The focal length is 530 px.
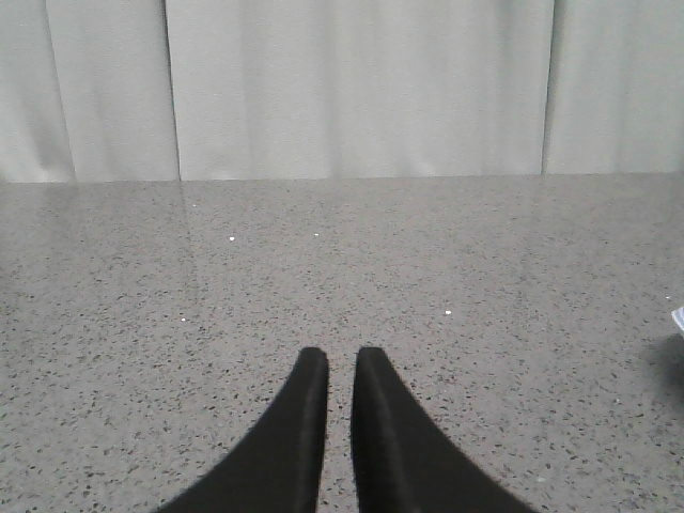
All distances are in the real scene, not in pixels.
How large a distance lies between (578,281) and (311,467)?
0.346 metres

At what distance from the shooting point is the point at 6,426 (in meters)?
0.240

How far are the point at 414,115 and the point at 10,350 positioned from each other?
0.464m

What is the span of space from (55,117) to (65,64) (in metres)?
0.060

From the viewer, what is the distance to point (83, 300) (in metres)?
0.352

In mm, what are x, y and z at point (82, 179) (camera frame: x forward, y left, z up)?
(616, 302, 65)

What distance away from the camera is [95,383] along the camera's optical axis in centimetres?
27.0

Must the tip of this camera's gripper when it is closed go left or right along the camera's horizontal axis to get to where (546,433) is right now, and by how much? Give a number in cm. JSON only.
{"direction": "right", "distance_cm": 9.0}

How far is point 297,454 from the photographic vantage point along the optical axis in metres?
0.073

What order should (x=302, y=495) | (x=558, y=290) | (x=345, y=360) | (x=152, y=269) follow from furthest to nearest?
(x=152, y=269), (x=558, y=290), (x=345, y=360), (x=302, y=495)

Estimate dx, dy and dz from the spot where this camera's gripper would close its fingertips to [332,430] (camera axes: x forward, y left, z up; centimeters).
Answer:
(12.1, 0.4, -5.4)

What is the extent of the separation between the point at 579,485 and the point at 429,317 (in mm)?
134

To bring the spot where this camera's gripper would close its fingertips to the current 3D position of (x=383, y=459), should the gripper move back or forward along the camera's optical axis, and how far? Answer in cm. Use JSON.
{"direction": "back", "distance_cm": 4.3}

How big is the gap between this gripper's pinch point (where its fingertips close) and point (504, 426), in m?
0.152

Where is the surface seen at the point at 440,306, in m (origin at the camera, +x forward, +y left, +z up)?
(0.342, -0.064, -0.046)

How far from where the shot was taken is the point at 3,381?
10.71 inches

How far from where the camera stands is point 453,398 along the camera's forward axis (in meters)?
0.256

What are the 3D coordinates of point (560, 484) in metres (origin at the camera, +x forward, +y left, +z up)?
(0.208, -0.085, -0.098)

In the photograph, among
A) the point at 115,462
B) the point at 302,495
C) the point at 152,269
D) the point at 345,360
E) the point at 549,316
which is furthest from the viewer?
the point at 152,269

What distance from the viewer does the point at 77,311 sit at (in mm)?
339

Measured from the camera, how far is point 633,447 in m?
0.227

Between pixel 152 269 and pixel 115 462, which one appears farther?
pixel 152 269

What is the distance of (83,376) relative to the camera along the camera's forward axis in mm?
276

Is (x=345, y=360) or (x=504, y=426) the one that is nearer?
(x=504, y=426)

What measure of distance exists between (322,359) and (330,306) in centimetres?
24.0

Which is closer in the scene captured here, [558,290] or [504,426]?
[504,426]

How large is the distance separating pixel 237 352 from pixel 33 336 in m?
0.124
